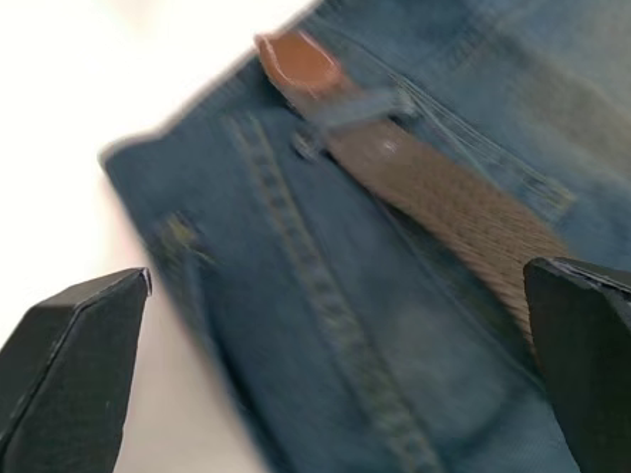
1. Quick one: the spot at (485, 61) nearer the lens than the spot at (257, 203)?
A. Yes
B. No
B
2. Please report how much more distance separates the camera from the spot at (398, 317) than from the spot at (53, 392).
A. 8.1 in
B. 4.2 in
B
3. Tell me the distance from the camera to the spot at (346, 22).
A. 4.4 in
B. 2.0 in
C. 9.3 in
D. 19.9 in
C
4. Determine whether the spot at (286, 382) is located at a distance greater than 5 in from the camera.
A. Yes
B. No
A
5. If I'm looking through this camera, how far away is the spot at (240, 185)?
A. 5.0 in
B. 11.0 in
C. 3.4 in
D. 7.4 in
D
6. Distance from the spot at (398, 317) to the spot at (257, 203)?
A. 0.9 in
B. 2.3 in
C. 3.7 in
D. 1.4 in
B
